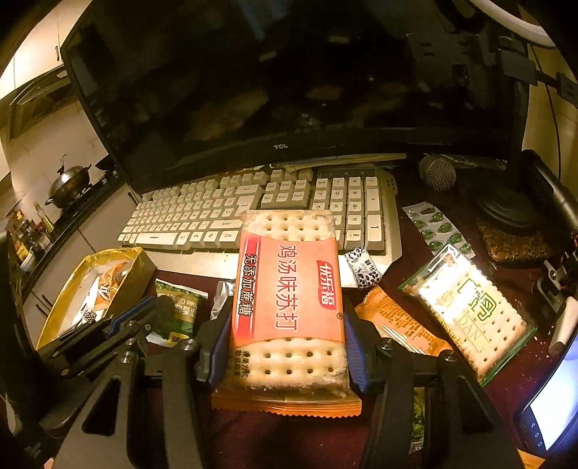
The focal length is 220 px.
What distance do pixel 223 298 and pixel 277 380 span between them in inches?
3.97

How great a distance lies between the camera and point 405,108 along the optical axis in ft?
0.66

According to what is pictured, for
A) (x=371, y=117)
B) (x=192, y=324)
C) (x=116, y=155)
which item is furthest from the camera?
(x=116, y=155)

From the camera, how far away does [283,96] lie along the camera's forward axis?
227mm

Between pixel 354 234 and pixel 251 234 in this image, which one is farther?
pixel 354 234

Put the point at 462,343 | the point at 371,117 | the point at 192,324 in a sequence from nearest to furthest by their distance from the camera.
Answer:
1. the point at 462,343
2. the point at 192,324
3. the point at 371,117

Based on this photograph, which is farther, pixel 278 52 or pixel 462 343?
pixel 278 52

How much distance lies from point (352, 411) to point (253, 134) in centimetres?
30.8

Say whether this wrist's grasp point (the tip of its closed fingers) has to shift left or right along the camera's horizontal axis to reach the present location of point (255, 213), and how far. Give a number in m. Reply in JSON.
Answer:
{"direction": "left", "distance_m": 0.021}

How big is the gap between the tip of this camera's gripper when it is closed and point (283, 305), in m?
0.03

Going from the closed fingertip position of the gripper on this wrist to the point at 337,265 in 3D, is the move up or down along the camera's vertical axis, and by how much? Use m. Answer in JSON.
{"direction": "up", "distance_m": 0.024}

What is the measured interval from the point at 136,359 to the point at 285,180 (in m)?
0.25

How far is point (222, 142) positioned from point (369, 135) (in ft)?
0.66

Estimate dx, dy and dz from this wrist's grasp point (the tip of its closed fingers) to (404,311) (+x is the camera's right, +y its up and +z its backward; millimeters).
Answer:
(82, -13, -9)

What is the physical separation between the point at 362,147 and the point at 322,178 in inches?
2.81

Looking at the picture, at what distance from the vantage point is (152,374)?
61mm

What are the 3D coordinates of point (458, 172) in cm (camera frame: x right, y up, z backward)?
(23.7, 9.8, -23.1)

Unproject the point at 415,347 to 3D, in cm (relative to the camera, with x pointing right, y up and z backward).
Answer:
(8.0, -6.6, -11.2)

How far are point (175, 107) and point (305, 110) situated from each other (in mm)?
191

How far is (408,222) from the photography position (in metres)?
0.21

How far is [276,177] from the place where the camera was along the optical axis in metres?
0.28

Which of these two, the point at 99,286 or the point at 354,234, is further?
the point at 99,286

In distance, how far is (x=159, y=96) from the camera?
9.36 inches

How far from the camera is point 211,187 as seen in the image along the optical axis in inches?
12.32

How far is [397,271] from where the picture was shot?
17.6 centimetres

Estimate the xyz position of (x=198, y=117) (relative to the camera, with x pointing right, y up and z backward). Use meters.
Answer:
(-0.128, 0.180, -0.263)

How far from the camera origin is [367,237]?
187 millimetres
